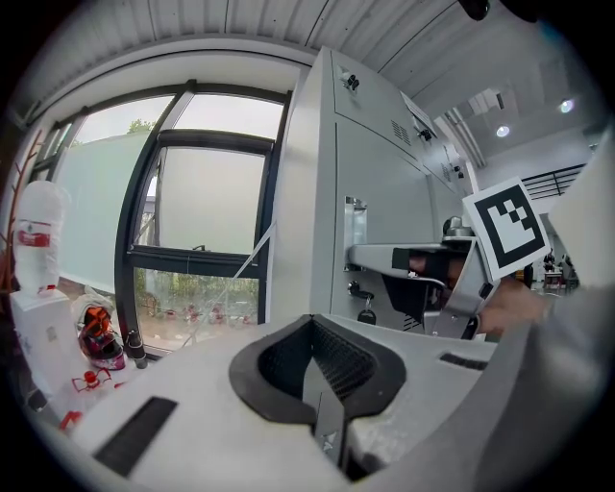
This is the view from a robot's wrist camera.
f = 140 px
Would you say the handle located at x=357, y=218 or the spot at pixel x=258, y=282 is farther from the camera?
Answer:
Depth comparison of the handle located at x=357, y=218 and the spot at pixel x=258, y=282: the farther is the spot at pixel x=258, y=282.
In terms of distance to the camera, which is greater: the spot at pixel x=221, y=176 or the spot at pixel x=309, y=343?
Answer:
When the spot at pixel x=221, y=176 and the spot at pixel x=309, y=343 are compared by camera distance, the farther is the spot at pixel x=221, y=176.
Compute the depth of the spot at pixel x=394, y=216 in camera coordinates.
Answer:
The spot at pixel x=394, y=216 has a depth from the camera of 23.6 cm.
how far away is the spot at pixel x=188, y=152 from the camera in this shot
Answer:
The spot at pixel x=188, y=152 has a depth from the camera of 75.7 cm.
